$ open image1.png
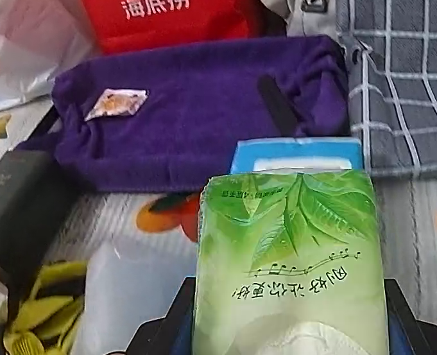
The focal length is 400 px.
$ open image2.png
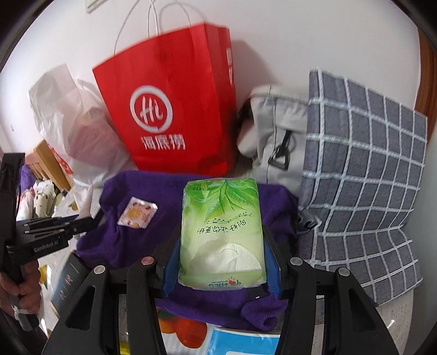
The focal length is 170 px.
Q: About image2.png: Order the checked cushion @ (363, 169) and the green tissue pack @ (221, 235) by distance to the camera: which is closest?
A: green tissue pack
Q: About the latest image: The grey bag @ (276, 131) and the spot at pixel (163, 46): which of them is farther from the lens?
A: grey bag @ (276, 131)
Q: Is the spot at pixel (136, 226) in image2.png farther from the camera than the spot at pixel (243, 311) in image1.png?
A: Yes
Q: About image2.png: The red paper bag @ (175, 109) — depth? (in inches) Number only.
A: 9.0
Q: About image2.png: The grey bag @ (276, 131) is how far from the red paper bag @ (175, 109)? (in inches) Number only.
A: 6.1
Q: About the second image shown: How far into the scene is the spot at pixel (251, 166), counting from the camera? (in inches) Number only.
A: 13.6
